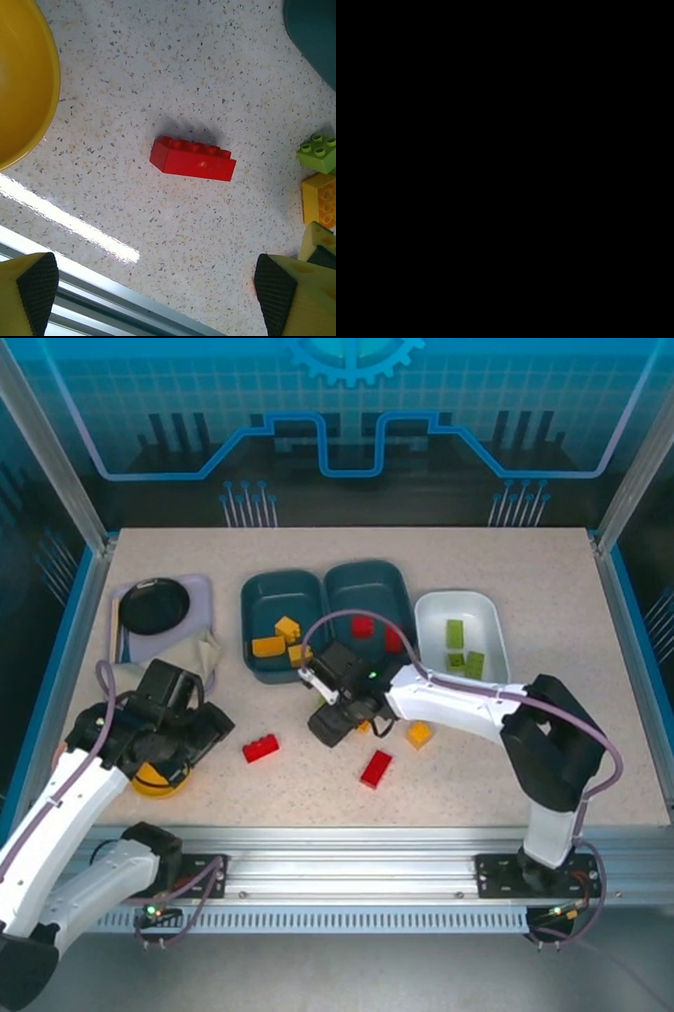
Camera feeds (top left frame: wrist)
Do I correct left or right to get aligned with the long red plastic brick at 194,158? Right, judging by the image.
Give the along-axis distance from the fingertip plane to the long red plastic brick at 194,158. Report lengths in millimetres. 123 mm along the approach axis.
